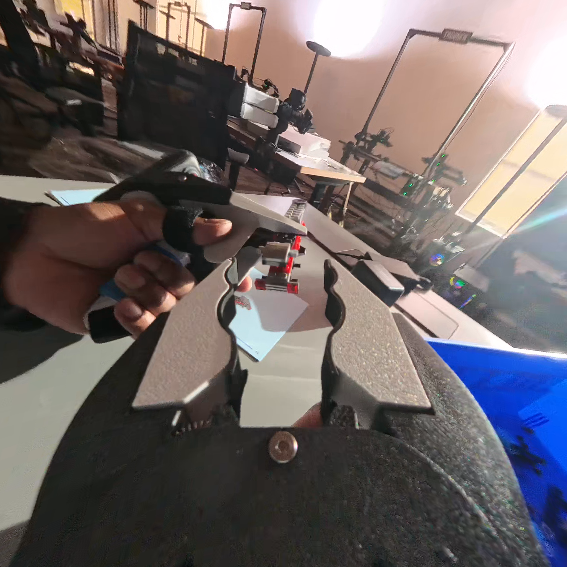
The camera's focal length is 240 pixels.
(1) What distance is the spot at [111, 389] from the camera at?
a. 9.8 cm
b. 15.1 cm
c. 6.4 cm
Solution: c
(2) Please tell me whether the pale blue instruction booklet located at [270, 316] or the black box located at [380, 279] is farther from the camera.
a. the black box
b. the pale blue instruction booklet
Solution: a
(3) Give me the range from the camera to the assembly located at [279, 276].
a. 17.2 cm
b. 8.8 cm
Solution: a
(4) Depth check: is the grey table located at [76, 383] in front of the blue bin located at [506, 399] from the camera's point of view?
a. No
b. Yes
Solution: b
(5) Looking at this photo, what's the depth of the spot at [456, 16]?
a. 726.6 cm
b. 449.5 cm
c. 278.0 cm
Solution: c
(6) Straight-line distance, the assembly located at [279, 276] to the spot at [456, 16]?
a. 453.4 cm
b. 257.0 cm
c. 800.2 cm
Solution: a
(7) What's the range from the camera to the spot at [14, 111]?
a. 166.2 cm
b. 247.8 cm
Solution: b
